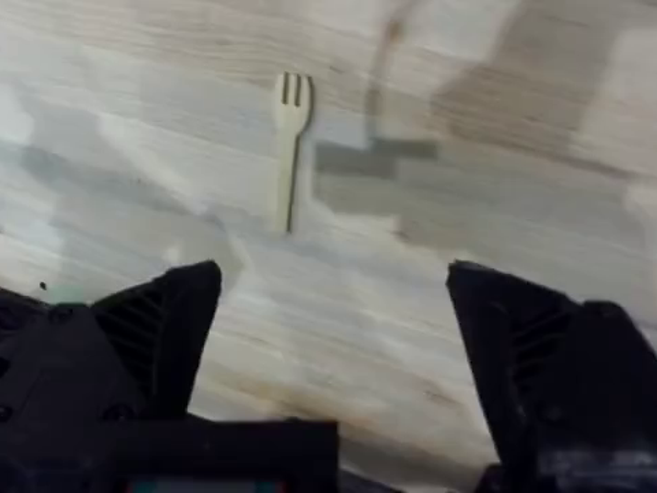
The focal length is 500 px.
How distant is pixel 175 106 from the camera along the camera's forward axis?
351 millimetres

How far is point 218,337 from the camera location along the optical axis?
1.409ft

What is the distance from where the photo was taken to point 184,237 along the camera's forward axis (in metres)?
0.40

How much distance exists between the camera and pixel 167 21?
32.8 centimetres

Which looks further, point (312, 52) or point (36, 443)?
point (312, 52)

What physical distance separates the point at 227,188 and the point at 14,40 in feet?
0.62

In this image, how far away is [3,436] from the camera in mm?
127

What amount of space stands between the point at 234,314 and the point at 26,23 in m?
0.26

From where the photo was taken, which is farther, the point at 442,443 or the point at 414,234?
the point at 442,443

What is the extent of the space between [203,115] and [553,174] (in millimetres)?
234

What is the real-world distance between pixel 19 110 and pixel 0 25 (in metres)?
0.06

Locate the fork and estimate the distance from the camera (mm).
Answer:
[290,148], 340 mm

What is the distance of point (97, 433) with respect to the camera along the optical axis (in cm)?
11.7

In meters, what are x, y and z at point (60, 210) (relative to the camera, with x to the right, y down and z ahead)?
(-0.222, -0.030, 0.416)

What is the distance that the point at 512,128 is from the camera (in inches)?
11.82

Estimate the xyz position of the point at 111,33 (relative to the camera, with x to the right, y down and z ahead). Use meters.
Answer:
(-0.148, -0.146, 0.341)

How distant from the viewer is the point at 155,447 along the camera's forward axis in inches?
4.37

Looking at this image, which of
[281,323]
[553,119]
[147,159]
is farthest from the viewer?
[281,323]
